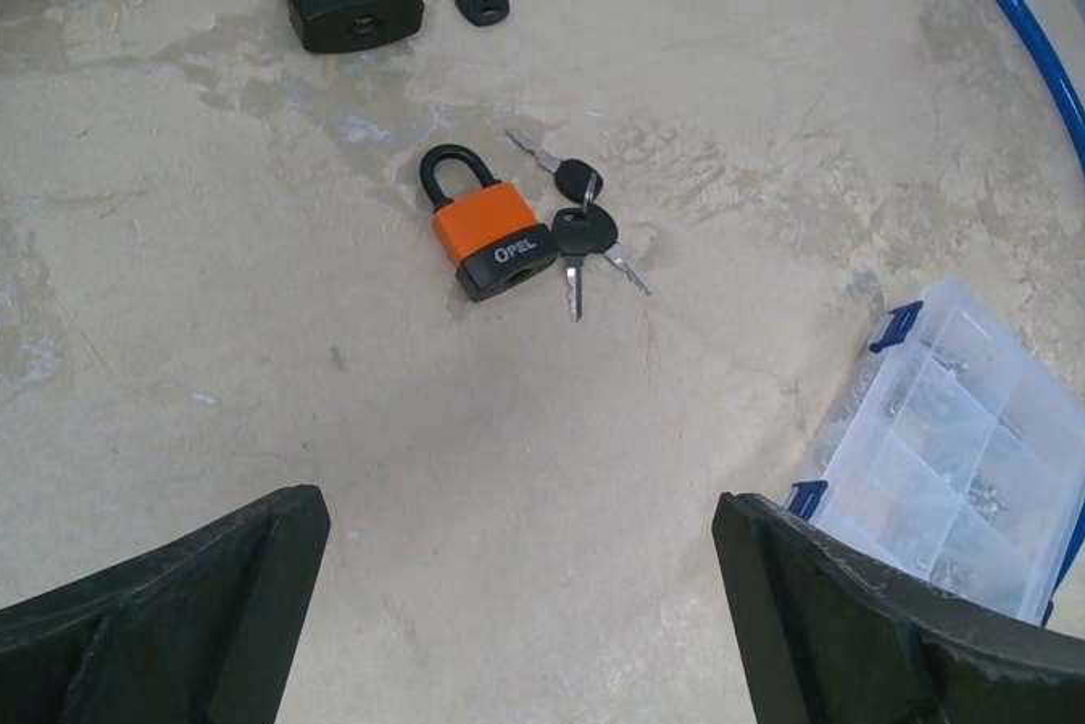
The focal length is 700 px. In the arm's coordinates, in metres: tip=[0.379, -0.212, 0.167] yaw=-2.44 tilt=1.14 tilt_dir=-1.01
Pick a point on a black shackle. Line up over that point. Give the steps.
Black shackle: at (447, 152)
Going straight down, the gripper lands at: (420, 544)
Gap right in the picture ≈ -0.001 m
Gap up in the picture ≈ 0.176 m
Picture right, in the arm's axes = (cos(yaw), sin(yaw)) = (cos(-2.44), sin(-2.44)) = (-0.764, -0.645)
Picture up, in the arm's axes = (-sin(yaw), cos(yaw)) = (0.645, -0.764)
Move = gap right × picture right + gap up × picture up = -0.001 × (-0.764, -0.645) + 0.176 × (0.645, -0.764) = (0.114, -0.134) m
Target = tip + move = (0.379, -0.212) + (0.114, -0.134) = (0.493, -0.346) m
Length of the move = √(0.114² + (-0.134)²) = 0.176 m
Already lined up (within 0.02 m)? 0.176 ≥ 0.02, so no
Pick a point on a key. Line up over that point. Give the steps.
Key: at (571, 170)
Going straight down, the gripper lands at: (420, 544)
Gap right in the picture ≈ 0.062 m
Gap up in the picture ≈ 0.183 m
Picture right, in the arm's axes = (cos(yaw), sin(yaw)) = (cos(-2.44), sin(-2.44)) = (-0.764, -0.645)
Picture up, in the arm's axes = (-sin(yaw), cos(yaw)) = (0.645, -0.764)
Move = gap right × picture right + gap up × picture up = 0.062 × (-0.764, -0.645) + 0.183 × (0.645, -0.764) = (0.071, -0.180) m
Target = tip + move = (0.379, -0.212) + (0.071, -0.180) = (0.450, -0.392) m
Length of the move = √(0.071² + (-0.180)²) = 0.193 m
Already lined up (within 0.02 m)? 0.193 ≥ 0.02, so no
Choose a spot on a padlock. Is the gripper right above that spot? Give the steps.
Padlock: at (500, 242)
Going straight down, the gripper lands at: (420, 544)
Gap right in the picture ≈ 0.023 m
Gap up in the picture ≈ 0.128 m
Picture right, in the arm's axes = (cos(yaw), sin(yaw)) = (cos(-2.44), sin(-2.44)) = (-0.764, -0.645)
Picture up, in the arm's axes = (-sin(yaw), cos(yaw)) = (0.645, -0.764)
Move = gap right × picture right + gap up × picture up = 0.023 × (-0.764, -0.645) + 0.128 × (0.645, -0.764) = (0.065, -0.113) m
Target = tip + move = (0.379, -0.212) + (0.065, -0.113) = (0.444, -0.325) m
Length of the move = √(0.065² + (-0.113)²) = 0.130 m
Lined up (within 0.02 m)? 0.130 ≥ 0.02, so no
